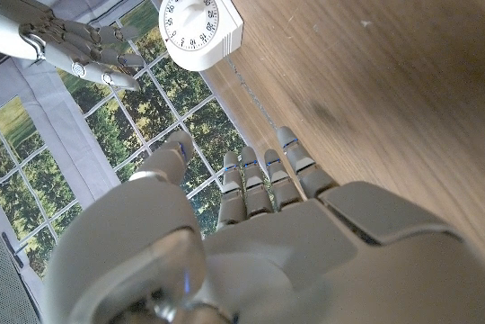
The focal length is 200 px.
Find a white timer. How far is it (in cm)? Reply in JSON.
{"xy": [200, 22], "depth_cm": 23.4}
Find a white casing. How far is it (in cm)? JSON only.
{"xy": [198, 59], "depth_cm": 24.8}
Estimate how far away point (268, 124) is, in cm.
36.3
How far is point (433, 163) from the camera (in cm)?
12.1
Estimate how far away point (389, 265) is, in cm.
4.8
